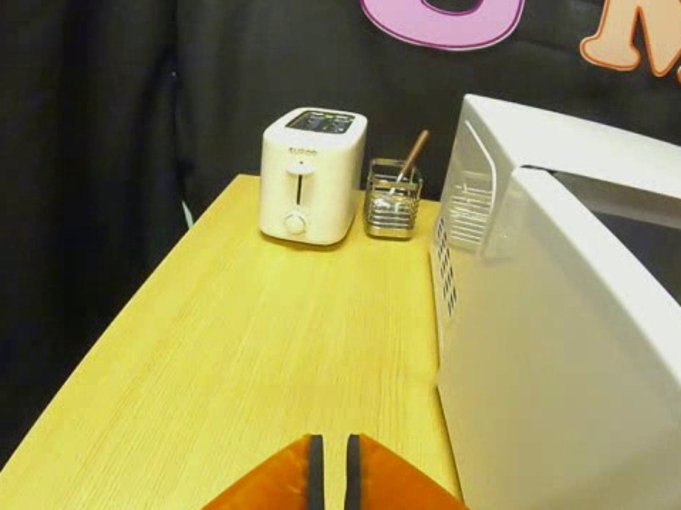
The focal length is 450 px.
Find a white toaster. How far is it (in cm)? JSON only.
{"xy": [312, 175], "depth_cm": 53.5}
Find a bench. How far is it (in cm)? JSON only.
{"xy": [238, 365], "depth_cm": 39.4}
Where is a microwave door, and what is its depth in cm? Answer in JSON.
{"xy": [621, 422], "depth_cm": 13.3}
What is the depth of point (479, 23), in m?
0.625
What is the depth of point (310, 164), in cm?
52.7
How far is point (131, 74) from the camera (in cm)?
63.1
